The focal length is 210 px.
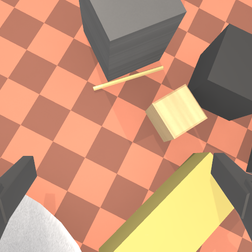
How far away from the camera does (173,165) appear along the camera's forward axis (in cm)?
14.8

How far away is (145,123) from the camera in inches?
5.91

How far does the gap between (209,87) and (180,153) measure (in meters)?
0.050

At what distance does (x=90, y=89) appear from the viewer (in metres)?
0.150

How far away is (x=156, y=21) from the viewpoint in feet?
0.340

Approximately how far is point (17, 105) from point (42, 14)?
69mm

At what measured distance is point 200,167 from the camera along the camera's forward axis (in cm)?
12.4

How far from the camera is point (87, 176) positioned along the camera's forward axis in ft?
0.462

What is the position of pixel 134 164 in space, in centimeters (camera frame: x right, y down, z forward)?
(0.6, 2.6, 14.5)

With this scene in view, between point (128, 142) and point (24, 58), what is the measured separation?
0.094 metres

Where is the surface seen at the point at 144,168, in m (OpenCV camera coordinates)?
(0.013, 0.029, 0.145)

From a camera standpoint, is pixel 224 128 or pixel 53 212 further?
pixel 224 128

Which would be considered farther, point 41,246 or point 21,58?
point 21,58

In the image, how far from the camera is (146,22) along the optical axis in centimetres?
10.3

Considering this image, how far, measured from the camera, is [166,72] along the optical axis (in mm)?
158

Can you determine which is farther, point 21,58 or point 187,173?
point 21,58

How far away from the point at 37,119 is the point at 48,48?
0.052 meters
